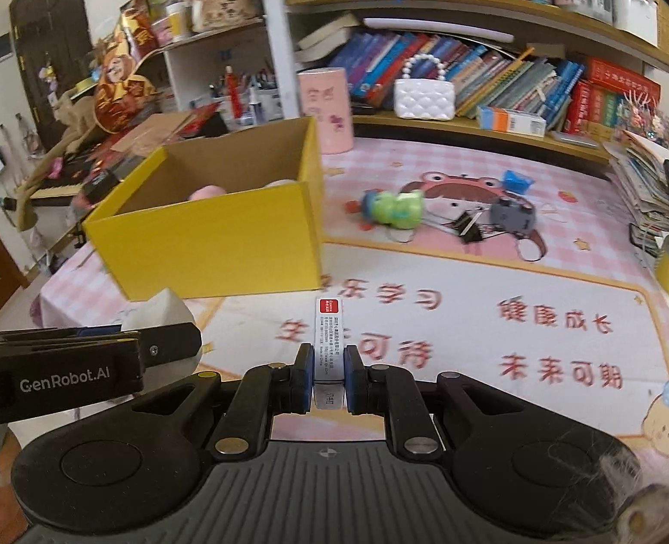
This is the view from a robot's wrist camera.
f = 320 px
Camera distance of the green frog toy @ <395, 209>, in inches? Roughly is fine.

14 inches

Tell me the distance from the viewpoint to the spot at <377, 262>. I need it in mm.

344 millimeters

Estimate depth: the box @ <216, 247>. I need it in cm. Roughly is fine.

28 centimeters

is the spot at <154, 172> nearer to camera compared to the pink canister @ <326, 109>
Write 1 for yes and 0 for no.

1

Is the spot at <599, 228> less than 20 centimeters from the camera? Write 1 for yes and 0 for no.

0

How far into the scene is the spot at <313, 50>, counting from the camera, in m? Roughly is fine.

0.59 meters

